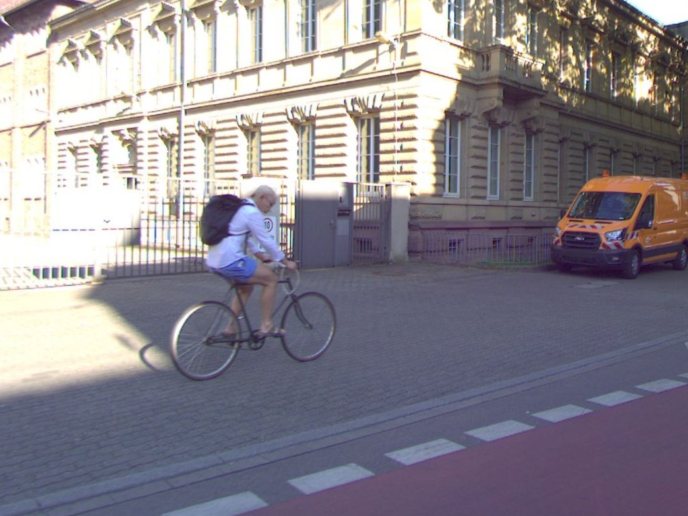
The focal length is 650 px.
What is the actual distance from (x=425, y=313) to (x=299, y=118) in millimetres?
12514

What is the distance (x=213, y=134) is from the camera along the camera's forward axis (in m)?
24.9

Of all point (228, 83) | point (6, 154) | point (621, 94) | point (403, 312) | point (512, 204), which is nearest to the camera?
point (403, 312)

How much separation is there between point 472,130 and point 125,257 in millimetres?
10566

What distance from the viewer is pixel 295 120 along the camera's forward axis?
69.6 ft

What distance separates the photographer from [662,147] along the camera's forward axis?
30203mm

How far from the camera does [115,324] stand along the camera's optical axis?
855cm

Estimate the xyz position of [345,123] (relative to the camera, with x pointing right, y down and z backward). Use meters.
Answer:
(0.09, -3.82, -19.30)

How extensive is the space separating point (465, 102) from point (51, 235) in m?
11.4

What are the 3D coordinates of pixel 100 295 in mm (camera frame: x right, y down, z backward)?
(-3659, 539, -10623)

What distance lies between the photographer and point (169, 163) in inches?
1082

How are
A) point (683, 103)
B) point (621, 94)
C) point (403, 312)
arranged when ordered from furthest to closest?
1. point (683, 103)
2. point (621, 94)
3. point (403, 312)

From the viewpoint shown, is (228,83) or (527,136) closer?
(527,136)

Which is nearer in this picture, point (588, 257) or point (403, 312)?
point (403, 312)

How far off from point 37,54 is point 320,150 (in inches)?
915

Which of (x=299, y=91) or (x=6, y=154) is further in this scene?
(x=6, y=154)

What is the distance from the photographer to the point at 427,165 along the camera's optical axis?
17400 mm

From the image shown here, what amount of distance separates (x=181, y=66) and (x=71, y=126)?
967 cm

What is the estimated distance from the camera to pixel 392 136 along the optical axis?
17.9 meters

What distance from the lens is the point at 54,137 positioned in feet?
114

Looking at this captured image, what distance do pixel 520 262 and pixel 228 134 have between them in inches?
457

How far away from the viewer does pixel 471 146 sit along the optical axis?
18.9m

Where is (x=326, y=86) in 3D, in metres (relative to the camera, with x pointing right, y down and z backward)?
(-0.52, -5.02, -19.84)
